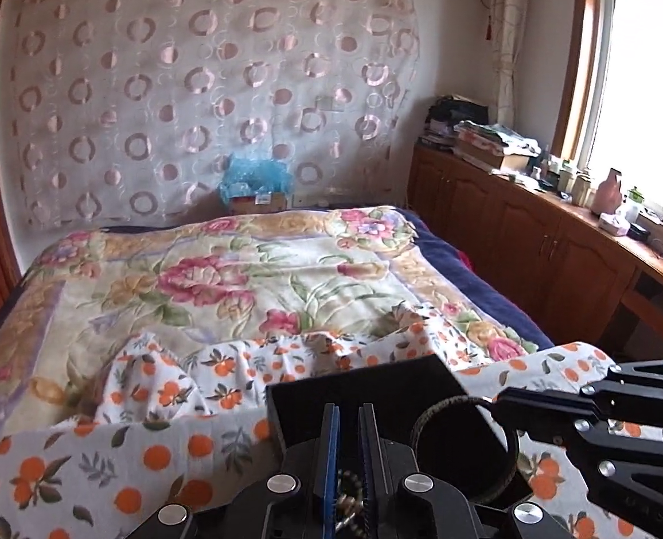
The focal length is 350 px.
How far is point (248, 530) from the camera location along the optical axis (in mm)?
54

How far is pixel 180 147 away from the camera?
1672 mm

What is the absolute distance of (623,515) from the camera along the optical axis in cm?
7.1

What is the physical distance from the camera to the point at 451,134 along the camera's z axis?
1.86 meters

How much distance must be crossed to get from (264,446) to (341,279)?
0.77m

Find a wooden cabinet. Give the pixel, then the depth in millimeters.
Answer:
[551,224], 1256 millimeters

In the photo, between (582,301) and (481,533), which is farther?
(582,301)

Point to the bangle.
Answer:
[439,407]

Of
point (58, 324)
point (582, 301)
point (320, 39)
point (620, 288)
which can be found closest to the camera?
point (58, 324)

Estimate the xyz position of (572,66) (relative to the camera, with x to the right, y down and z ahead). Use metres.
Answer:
(1.232, -1.158, 1.331)

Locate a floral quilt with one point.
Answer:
(213, 275)

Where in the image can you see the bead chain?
(350,511)

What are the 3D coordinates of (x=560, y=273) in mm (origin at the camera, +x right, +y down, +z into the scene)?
(931, -17, 1233)

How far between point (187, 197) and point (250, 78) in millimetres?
722

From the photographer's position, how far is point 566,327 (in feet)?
3.96

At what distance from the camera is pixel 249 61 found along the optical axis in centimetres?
158.0

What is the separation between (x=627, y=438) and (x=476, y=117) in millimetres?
2115

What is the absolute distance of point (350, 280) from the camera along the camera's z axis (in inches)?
38.80

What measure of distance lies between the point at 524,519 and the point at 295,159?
2.02 metres

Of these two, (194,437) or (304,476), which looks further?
(194,437)

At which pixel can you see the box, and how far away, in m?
(362, 390), 0.228 m

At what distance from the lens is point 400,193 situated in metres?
2.22
